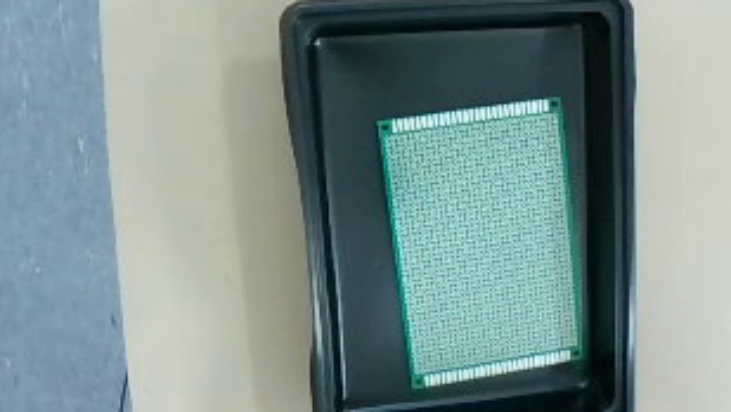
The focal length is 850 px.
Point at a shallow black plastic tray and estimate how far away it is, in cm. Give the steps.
Position in the image: (367, 62)
Edges: (307, 234), (632, 209)
Size in the image = √((632 - 307)² + (234 - 209)²) = 326 px
Actual size ≈ 13.3 cm
Depth = focal length × actual size / size in the image = 850 × 13.3 / 326 = 34.7 cm
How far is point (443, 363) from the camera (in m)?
0.370
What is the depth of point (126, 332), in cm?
35.6
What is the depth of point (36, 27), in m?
1.151
